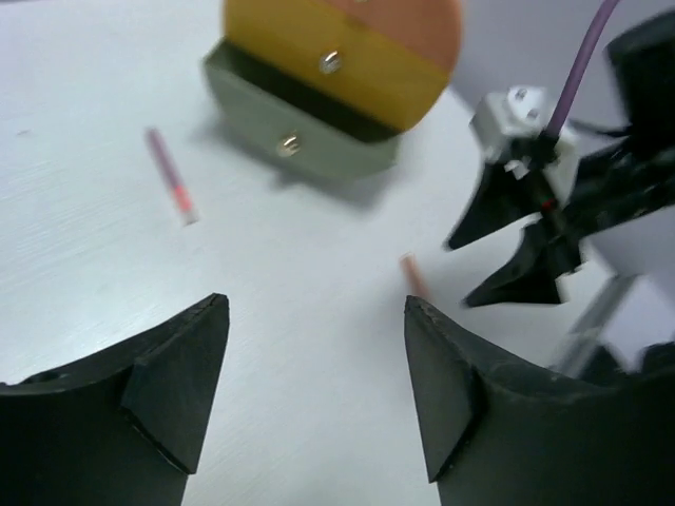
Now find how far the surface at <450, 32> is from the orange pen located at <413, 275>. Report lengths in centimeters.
~25 centimeters
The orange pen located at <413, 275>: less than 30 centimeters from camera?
no
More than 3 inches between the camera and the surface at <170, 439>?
yes
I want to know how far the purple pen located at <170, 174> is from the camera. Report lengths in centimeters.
43 centimeters or so.
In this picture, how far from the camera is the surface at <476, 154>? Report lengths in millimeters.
Its depth is about 625 millimeters.
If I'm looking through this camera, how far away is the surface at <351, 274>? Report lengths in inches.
18 inches.
